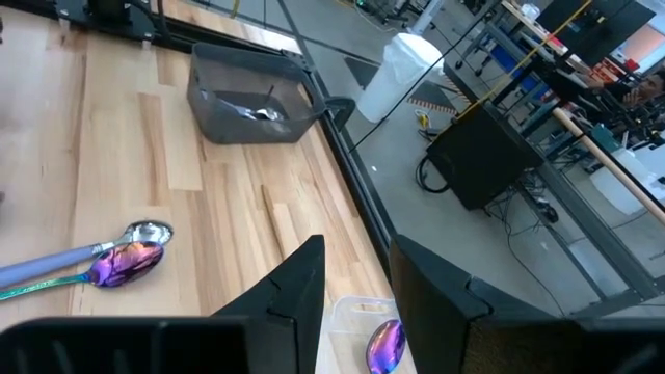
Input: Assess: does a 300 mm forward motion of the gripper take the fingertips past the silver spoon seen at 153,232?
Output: Yes.
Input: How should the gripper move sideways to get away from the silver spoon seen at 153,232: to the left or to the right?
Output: Right.
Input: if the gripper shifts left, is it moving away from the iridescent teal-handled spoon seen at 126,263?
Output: No.
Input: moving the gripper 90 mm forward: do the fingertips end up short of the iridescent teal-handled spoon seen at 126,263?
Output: Yes.
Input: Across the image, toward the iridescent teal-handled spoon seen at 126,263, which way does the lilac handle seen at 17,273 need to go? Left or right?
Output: Right.
